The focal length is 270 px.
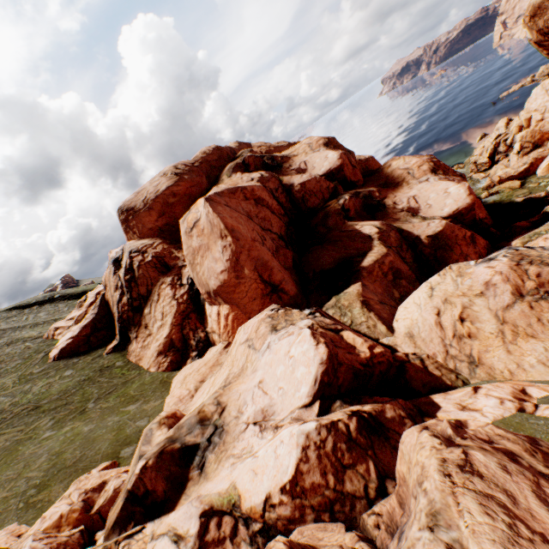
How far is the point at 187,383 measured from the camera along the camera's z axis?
68.0 ft

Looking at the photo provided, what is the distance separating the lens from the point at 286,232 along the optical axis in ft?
106

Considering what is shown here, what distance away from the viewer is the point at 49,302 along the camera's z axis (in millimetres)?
63562

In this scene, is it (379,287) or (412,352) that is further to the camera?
(379,287)

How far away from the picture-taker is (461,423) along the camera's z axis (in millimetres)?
4402

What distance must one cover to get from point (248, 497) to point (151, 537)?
342 cm

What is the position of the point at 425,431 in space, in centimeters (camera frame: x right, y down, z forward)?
(195, 204, 356)

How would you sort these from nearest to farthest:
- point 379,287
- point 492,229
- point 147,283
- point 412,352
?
point 412,352 < point 379,287 < point 147,283 < point 492,229

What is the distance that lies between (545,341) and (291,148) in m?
44.3

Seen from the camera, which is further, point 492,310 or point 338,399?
point 492,310

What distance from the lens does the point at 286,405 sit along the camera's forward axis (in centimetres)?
1102

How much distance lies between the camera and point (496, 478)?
262cm

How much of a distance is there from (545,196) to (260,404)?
46123 millimetres

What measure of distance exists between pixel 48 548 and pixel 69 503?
431cm

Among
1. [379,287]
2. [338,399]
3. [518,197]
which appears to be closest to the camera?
[338,399]

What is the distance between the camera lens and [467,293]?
13.5 metres

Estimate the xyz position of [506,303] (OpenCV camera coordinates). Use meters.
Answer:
(10.63, 1.32, 12.57)

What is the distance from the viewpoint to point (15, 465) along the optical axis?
17734 millimetres

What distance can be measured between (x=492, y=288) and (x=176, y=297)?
26.4 m

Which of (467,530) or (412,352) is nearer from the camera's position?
(467,530)

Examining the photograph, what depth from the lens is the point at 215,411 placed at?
13.1 metres

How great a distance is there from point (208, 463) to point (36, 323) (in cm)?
4871

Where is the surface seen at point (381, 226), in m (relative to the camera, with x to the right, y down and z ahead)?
(10.69, -4.77, 27.48)
